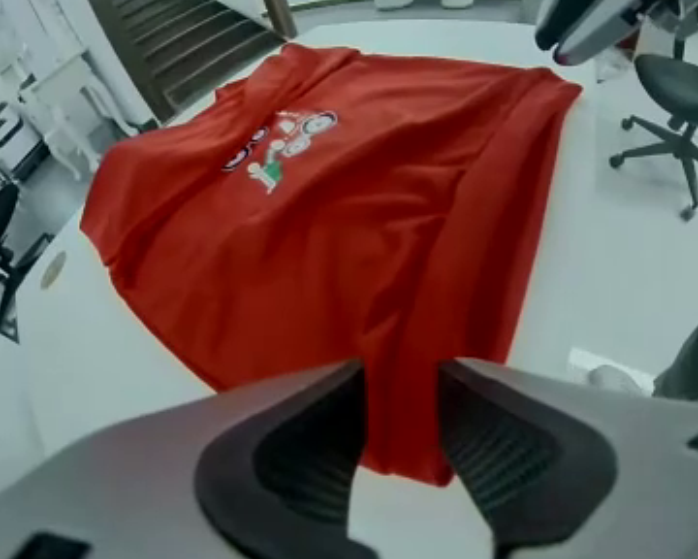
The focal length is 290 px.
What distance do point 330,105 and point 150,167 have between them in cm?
20.6

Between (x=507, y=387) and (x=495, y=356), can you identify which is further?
(x=495, y=356)

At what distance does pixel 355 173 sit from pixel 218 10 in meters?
3.404

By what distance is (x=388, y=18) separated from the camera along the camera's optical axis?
1935 mm

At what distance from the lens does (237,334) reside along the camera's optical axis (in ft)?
0.652

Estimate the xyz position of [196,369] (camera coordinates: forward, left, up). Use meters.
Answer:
(0.196, 0.104, -0.063)

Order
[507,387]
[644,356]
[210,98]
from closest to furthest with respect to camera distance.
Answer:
[507,387], [210,98], [644,356]

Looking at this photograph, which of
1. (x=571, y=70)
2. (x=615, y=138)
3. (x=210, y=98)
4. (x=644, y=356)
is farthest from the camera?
(x=615, y=138)

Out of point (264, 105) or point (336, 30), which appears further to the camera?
point (336, 30)

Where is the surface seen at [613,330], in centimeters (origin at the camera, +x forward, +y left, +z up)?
(73.0, -83.9, -20.9)

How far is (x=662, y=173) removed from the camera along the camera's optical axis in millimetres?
833

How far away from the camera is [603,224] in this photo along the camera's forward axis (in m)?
0.866

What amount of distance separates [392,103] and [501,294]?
22.3 centimetres

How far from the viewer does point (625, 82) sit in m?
1.122

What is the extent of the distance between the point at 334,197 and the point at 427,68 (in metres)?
0.226

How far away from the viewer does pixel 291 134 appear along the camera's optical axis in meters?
0.287

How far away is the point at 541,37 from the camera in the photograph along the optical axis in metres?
0.166

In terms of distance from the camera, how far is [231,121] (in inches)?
12.00

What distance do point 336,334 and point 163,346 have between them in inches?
5.41

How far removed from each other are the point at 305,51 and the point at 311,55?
0.034 feet

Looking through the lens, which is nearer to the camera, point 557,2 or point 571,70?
point 557,2

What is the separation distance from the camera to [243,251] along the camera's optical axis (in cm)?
21.5

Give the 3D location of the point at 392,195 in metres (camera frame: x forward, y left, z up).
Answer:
(0.197, -0.030, 0.059)
